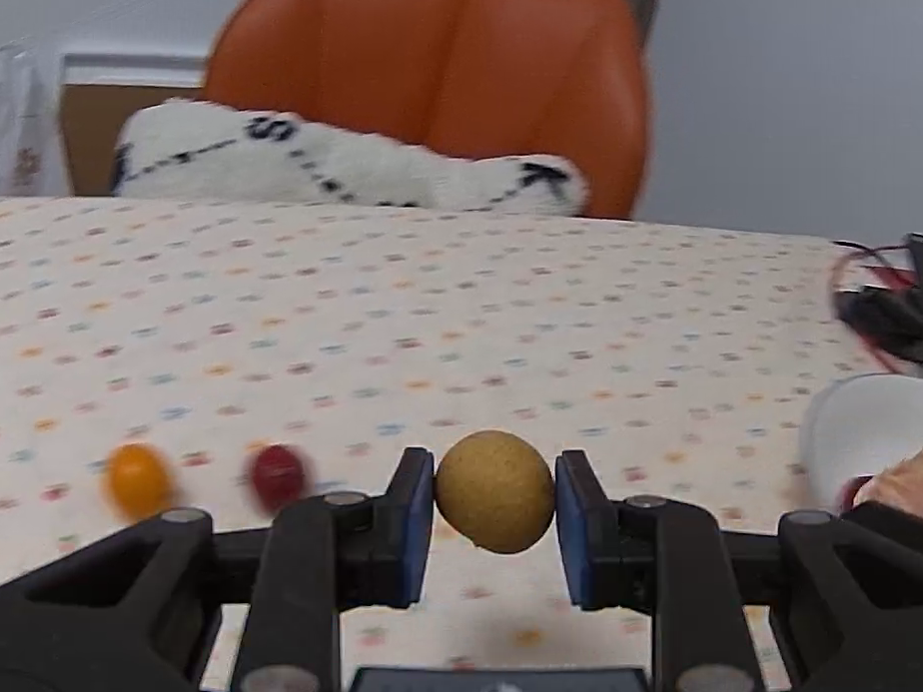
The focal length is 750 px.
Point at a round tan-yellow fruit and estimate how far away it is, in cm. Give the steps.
Pixel: (494, 489)
Endpoints: (463, 535), (531, 445)
Span in pixels = √((531 − 463)² + (535 − 445)²) = 113 px
Actual span ≈ 2.4 cm
Distance from the camera = focal length × actual span / span in pixels = 750 × 2.4 / 113 = 15.9 cm
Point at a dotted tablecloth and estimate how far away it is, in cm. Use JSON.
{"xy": [308, 325], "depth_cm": 35.3}
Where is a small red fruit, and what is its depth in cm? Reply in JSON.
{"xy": [278, 471], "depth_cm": 24.2}
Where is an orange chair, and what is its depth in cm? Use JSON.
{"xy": [438, 65], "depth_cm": 79.5}
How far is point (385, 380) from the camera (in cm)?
32.8
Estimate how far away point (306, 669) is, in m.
0.064
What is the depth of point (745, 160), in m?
1.440
